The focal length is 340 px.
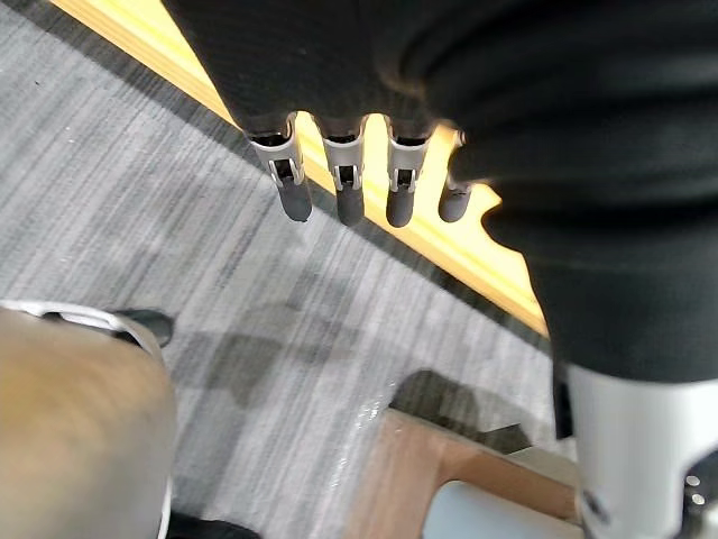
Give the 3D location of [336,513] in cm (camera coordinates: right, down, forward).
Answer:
(-5.9, 39.4, 57.5)

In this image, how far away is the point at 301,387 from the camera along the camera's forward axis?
0.569 metres

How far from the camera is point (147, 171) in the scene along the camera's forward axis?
1.627 feet

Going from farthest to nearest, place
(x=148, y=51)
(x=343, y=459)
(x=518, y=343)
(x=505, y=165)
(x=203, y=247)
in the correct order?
(x=518, y=343), (x=343, y=459), (x=203, y=247), (x=148, y=51), (x=505, y=165)

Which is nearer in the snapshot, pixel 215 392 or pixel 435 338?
pixel 215 392

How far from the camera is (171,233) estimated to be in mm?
503

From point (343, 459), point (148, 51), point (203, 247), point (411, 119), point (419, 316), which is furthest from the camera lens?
point (419, 316)

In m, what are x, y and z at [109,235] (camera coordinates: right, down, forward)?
(-0.362, -0.062, 0.469)

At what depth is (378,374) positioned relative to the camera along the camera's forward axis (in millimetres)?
634

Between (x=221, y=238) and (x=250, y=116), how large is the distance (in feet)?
1.587

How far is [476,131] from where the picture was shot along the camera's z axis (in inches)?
2.51

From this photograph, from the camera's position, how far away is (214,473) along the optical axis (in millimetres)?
503

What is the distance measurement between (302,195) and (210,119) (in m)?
0.493

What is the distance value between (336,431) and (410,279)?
0.314 metres

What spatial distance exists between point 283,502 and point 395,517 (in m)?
0.185

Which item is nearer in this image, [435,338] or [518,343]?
[435,338]

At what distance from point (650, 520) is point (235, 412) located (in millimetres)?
550

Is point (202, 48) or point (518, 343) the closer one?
point (202, 48)

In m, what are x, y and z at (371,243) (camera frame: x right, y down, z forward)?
(0.003, -0.072, 0.653)

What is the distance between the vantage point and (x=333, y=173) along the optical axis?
156 millimetres

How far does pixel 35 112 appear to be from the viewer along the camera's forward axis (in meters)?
0.444

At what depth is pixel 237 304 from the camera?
53.7 cm

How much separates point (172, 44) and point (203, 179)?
0.199 meters
